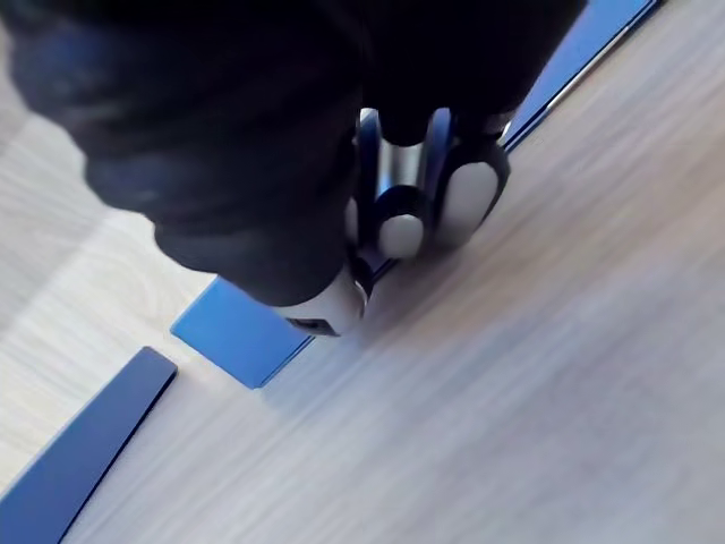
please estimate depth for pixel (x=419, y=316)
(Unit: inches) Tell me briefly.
The camera is separated from pixel (x=419, y=316) by 4.7 inches.
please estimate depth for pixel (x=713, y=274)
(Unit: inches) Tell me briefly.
The camera is separated from pixel (x=713, y=274) by 2.4 inches.
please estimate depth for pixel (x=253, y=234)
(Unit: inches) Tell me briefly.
The camera is separated from pixel (x=253, y=234) by 2.4 inches.
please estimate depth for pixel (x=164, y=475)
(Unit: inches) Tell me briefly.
The camera is separated from pixel (x=164, y=475) by 6.8 inches.
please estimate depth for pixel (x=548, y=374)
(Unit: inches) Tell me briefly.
The camera is separated from pixel (x=548, y=374) by 2.8 inches.
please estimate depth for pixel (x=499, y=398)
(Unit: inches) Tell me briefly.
The camera is separated from pixel (x=499, y=398) by 3.0 inches.
